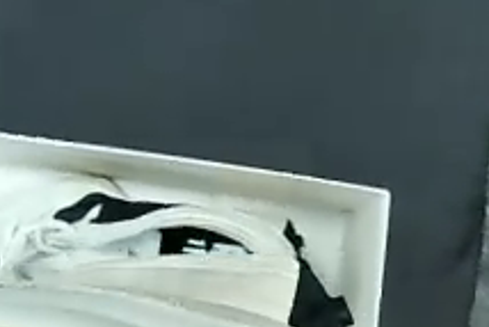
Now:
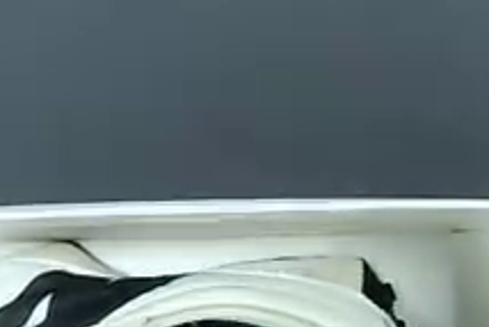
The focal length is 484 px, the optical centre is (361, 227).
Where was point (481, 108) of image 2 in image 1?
[380, 137]
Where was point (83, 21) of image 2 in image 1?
[135, 33]
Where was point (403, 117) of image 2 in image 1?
[328, 136]
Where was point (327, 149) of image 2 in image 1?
[278, 148]
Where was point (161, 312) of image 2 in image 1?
[172, 217]
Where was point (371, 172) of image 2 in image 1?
[302, 166]
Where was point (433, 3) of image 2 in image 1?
[364, 64]
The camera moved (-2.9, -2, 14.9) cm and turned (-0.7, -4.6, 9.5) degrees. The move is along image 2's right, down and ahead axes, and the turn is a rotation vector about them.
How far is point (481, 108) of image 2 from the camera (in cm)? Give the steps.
Match in image 1: (380, 137)
Lens distortion: too large to triangulate
Depth ~ 24.7 cm
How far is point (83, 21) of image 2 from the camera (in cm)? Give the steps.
Match in image 1: (135, 33)
Lens distortion: too large to triangulate
Depth ~ 23.6 cm
